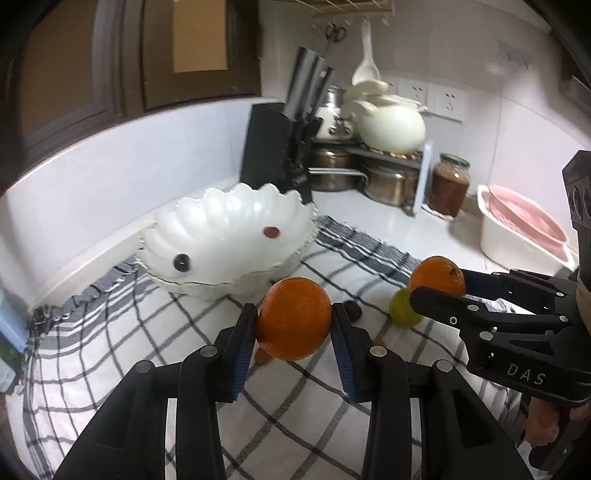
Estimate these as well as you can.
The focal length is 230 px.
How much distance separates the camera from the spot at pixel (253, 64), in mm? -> Roughly 481 millimetres.
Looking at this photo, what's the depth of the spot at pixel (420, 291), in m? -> Roughly 0.127 metres.
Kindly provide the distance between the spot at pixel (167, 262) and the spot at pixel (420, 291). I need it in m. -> Roughly 0.340 metres.
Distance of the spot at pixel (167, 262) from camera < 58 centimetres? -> Yep.
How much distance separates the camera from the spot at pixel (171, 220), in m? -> Roughly 0.371 metres.
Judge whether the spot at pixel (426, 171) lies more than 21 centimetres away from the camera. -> Yep.
